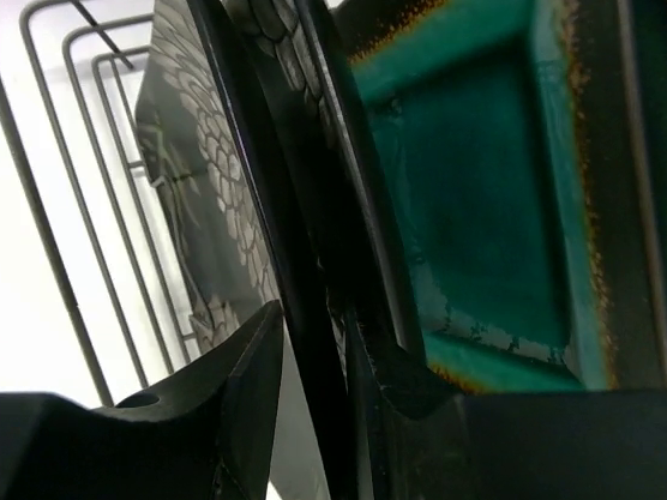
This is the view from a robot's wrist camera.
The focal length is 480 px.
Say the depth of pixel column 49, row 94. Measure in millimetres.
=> The camera is 276 millimetres from pixel column 49, row 94.
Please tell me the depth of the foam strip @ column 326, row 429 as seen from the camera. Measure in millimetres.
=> I can't tell, because I don't see any foam strip.
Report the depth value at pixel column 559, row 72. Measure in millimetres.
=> It's 132 millimetres away.
